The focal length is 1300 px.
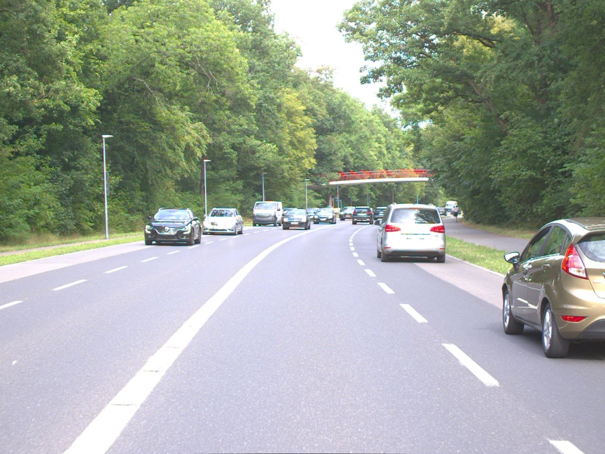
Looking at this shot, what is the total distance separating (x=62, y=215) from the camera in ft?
204

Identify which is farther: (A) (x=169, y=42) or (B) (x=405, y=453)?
(A) (x=169, y=42)

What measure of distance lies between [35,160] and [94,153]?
900 cm

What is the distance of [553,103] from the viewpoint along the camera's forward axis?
73.0 m

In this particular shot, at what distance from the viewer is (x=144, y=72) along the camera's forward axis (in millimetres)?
73016

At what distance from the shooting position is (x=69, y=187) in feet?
215

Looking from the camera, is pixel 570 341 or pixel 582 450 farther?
pixel 570 341

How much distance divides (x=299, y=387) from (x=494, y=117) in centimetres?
6955

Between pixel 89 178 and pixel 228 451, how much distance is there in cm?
6050

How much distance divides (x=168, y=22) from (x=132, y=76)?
3764 mm

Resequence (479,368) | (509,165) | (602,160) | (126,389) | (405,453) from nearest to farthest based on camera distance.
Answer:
(405,453), (126,389), (479,368), (602,160), (509,165)

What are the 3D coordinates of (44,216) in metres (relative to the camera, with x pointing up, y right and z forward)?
(0.52, -12.26, 61.50)

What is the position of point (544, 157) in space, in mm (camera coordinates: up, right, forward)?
(3375, 11827, 63439)

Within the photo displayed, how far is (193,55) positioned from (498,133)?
64.1 ft

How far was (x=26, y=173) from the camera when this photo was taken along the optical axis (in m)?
57.4

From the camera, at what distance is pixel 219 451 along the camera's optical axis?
816cm

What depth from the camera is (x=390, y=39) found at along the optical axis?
74615 millimetres

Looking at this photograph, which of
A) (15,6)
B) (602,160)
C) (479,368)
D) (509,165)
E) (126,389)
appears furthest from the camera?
(509,165)

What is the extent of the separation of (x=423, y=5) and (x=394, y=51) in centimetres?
386

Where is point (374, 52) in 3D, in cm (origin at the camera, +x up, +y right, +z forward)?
(960, 401, 7164)

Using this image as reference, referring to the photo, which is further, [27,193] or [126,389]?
[27,193]

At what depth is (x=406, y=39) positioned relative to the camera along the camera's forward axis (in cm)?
7458

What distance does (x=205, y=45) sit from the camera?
7218 centimetres
